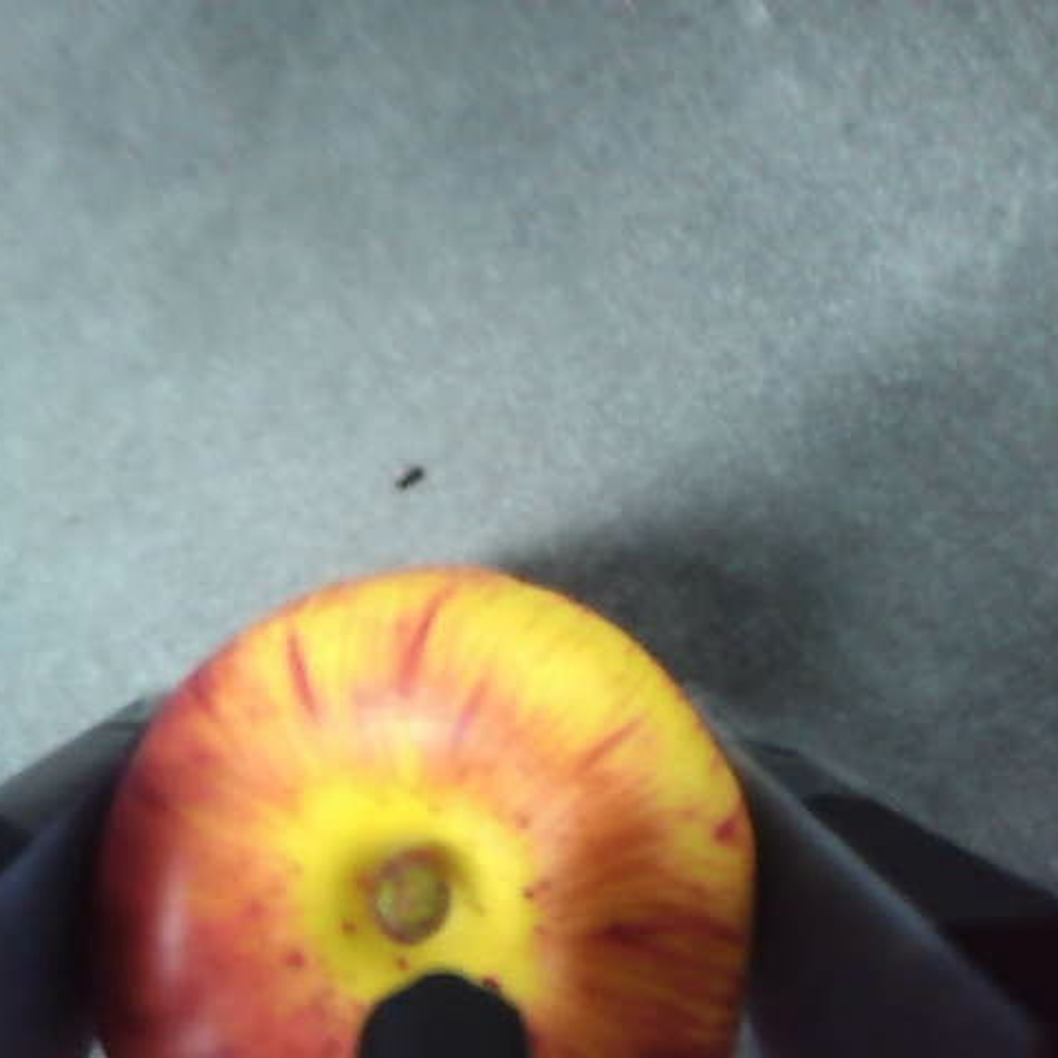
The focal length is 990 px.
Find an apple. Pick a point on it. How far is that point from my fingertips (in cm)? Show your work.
Where the fingertips would meet: at (426, 717), depth ≈ 13.4 cm
Apple: at (433, 772), depth ≈ 8.4 cm
Forward = object depth − fingertip depth = 8.4 − 13.4 = -5.0 cm
Right of the fingertips ≈ 0.1 cm
Down from the fingertips ≈ -0.5 cm
Straight-line distance = √(forward² + right² + down²) = √((-5.0)² + 0.1² + (-0.5)²) = 5.0 cm
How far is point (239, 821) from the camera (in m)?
0.09
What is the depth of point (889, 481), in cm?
15.4
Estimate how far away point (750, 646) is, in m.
0.15
